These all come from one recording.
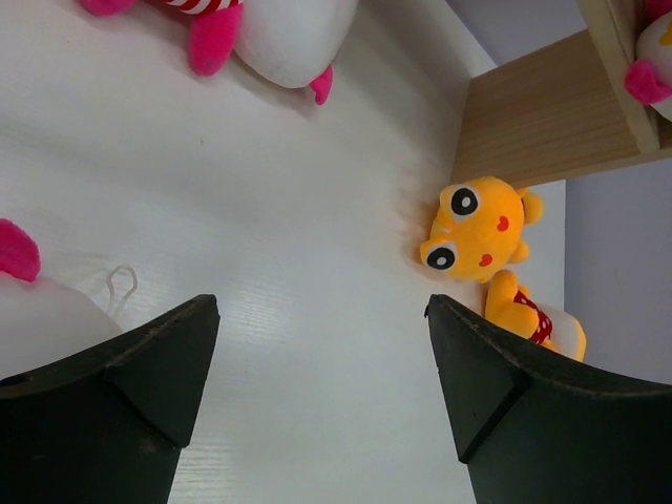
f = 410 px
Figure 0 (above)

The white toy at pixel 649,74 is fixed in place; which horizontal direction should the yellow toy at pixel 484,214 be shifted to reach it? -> right
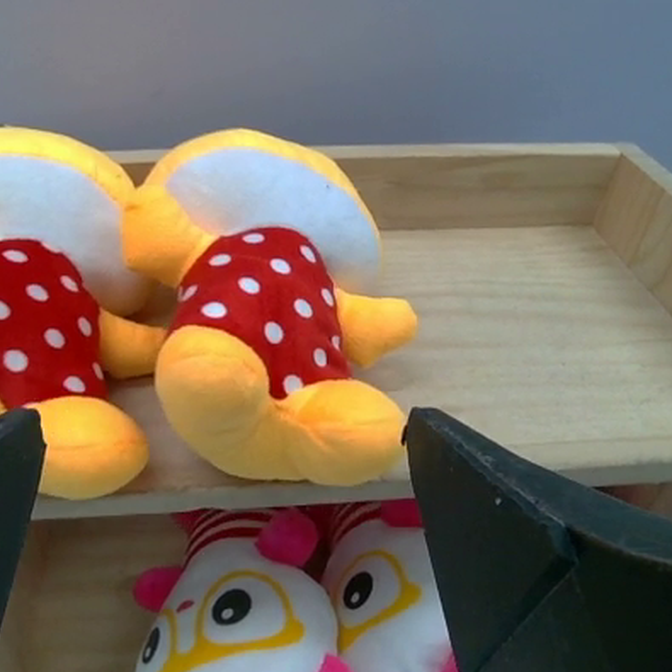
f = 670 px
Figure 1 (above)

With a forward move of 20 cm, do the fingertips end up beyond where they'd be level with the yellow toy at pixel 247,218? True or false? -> true
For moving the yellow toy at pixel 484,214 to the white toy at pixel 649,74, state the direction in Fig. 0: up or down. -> up
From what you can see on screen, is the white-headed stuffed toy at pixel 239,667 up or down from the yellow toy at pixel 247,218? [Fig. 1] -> down
